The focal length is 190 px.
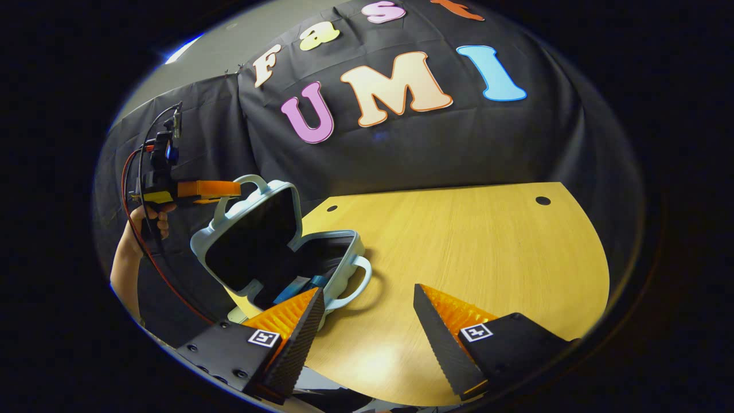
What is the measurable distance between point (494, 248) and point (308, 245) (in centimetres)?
54.4

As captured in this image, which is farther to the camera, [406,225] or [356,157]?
[356,157]

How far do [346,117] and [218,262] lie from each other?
28.49 inches

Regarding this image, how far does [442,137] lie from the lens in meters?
0.583

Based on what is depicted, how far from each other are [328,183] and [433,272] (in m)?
0.716

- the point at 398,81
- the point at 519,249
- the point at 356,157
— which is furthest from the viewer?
the point at 356,157

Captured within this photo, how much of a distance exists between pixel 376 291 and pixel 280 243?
302mm

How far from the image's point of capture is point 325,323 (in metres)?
0.328

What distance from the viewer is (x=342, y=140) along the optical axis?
0.744 m

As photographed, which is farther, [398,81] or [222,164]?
[222,164]

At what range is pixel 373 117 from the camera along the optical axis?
24.99 inches

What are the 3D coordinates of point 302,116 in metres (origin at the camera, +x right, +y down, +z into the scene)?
(-0.300, -0.510, 0.729)

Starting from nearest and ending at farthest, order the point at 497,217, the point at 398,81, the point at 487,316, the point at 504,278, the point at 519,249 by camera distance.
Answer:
the point at 487,316 → the point at 504,278 → the point at 519,249 → the point at 497,217 → the point at 398,81

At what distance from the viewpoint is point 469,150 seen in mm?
566

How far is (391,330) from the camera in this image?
27.8 centimetres

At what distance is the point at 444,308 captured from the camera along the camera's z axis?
9.9cm

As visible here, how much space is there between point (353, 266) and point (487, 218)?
414mm

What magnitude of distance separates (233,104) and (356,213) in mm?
1174

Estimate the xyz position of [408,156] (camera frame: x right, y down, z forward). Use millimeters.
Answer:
(168, -241, 682)

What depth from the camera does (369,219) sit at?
0.670 metres

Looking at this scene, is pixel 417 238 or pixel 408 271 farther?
pixel 417 238

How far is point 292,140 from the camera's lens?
0.834m

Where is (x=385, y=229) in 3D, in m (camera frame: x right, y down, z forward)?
(0.062, 0.066, 0.586)
